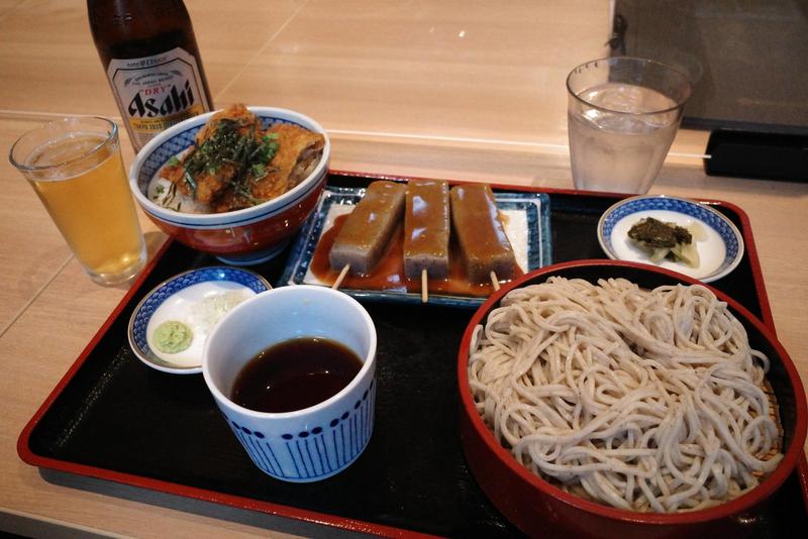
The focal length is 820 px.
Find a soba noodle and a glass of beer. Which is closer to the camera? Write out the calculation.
Soba noodle: pixel (626, 393), depth ~ 41.5 cm
Glass of beer: pixel (86, 194), depth ~ 53.6 cm
Depths: 41.5 < 53.6
Closer: soba noodle
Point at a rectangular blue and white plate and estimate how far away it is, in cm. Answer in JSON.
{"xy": [344, 199], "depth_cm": 60.9}
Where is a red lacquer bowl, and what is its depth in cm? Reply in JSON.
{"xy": [238, 224], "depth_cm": 51.4}
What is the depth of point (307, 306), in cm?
45.9
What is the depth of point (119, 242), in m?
0.569
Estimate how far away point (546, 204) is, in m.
0.581
